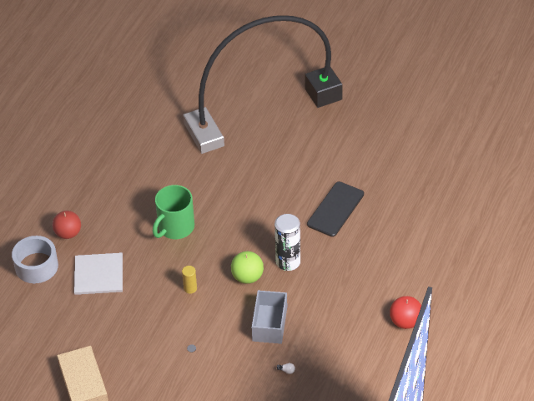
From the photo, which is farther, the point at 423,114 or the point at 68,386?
the point at 423,114

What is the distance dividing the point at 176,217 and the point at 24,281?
0.353 metres

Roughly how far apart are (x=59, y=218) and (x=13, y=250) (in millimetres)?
124

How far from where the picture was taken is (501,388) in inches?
129.39

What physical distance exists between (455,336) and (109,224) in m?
0.805

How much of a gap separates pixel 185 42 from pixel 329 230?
2.300 feet

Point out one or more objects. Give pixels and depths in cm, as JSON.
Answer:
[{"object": "can", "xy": [287, 241], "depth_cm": 342.2}]

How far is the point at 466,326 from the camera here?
3391mm

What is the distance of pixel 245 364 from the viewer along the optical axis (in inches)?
131.51

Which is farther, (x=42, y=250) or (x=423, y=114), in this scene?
(x=423, y=114)

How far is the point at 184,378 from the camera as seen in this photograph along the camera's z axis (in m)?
3.322

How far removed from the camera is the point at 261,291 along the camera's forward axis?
340.3 centimetres

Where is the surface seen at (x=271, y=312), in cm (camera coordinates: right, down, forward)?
(1.0, 23.4, 342.4)

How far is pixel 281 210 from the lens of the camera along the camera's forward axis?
3614mm

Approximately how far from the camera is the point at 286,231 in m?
3.400

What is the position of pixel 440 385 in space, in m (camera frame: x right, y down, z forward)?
(0.352, 0.374, 3.294)

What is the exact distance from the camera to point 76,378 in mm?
3288
